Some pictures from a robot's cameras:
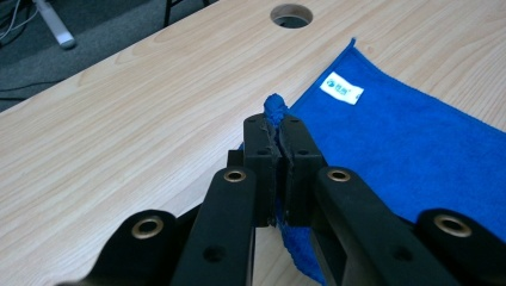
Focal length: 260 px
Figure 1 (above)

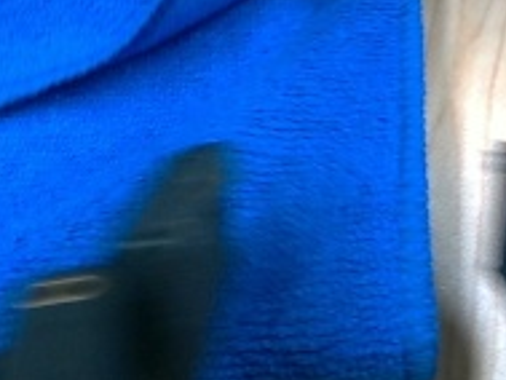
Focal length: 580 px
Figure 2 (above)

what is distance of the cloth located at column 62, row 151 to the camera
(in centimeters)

The depth is 13.6 cm.

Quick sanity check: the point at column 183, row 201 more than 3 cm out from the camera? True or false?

True

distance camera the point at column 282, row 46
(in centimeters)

Maybe 14.1 cm.

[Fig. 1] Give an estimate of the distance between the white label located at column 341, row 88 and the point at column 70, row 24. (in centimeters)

Approximately 164.4 cm.

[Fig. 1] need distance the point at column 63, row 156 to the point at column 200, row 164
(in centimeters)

Roughly 11.2 cm in a straight line.

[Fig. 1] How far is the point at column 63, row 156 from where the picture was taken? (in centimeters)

About 20.5 cm from the camera.

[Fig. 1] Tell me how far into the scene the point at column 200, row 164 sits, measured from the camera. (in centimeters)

It's about 20.1 cm away.

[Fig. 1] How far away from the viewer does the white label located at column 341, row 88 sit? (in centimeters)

I'd estimate 23.0 cm.

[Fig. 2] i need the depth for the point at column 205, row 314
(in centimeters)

I'd estimate 8.4 cm.

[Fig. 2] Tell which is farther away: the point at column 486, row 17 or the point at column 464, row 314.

Looks like the point at column 486, row 17.

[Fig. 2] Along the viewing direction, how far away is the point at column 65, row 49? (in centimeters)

Depth: 15.4 cm.

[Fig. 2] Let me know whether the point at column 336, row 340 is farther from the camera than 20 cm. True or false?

False

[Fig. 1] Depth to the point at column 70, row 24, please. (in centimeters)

Its depth is about 135.8 cm.

